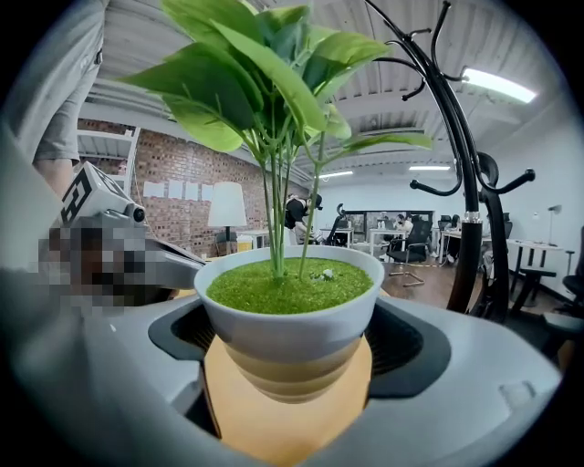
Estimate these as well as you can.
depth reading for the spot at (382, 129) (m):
2.33
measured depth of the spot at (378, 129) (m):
2.36
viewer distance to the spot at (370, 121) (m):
2.19
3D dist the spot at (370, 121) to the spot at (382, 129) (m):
0.42
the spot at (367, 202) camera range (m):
4.62
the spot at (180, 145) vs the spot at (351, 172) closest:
spot at (180, 145)
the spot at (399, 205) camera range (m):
4.00
